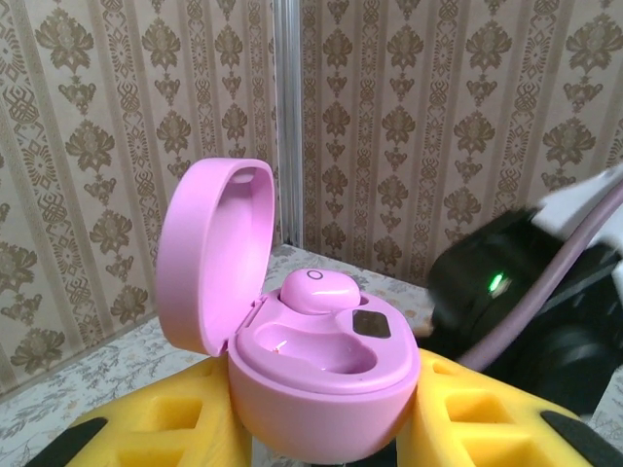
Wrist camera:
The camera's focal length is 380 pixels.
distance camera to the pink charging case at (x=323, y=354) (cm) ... 8.0
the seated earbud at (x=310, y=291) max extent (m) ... 0.020
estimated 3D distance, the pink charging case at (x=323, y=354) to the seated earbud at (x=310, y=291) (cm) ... 1.8
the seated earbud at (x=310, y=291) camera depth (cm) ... 9.3
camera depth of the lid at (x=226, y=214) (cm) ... 9.2
